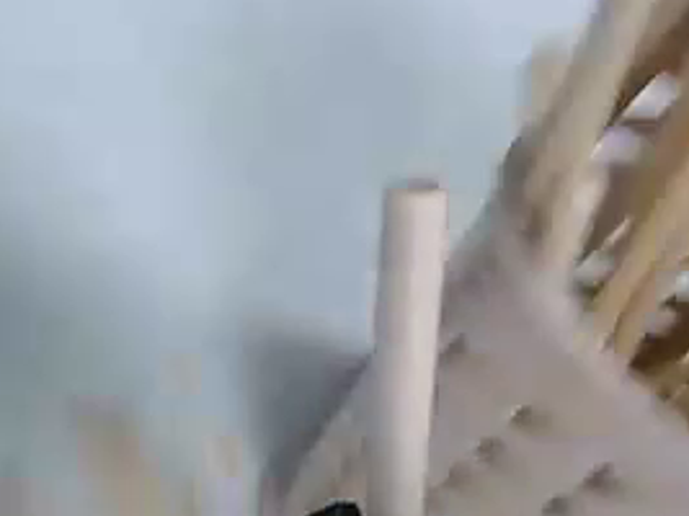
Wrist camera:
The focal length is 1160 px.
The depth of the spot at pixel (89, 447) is 0.289 m.
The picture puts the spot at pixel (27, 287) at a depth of 0.297 m.
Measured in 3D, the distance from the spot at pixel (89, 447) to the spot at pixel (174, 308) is 0.042 m.
